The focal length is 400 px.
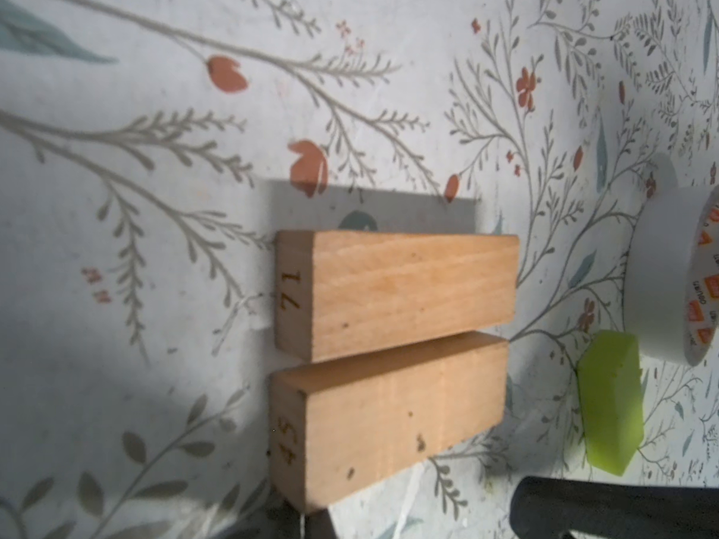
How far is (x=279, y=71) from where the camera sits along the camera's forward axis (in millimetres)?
84

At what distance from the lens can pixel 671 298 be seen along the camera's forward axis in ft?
0.719

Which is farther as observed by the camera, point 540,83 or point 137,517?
point 540,83

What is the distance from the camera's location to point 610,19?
0.626 ft

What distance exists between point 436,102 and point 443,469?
0.354 ft

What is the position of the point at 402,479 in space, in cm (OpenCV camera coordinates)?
(1.2, 6.0, 12.2)

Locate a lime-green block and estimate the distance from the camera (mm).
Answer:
(611, 405), 199 mm

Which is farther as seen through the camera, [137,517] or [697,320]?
[697,320]

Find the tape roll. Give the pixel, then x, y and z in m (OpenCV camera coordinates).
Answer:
(675, 276), at (0.150, 0.004, 0.217)

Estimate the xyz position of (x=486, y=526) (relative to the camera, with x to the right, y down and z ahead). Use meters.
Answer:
(0.047, 0.092, 0.159)

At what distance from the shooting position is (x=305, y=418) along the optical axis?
78 millimetres

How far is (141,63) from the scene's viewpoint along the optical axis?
0.215 ft

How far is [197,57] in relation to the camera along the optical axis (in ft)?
0.236

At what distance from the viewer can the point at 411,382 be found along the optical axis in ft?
0.320

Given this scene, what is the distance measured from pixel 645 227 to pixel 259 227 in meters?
0.224

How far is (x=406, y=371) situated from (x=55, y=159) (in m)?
0.080

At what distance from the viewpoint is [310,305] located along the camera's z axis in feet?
0.252

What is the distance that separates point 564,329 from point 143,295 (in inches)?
6.97
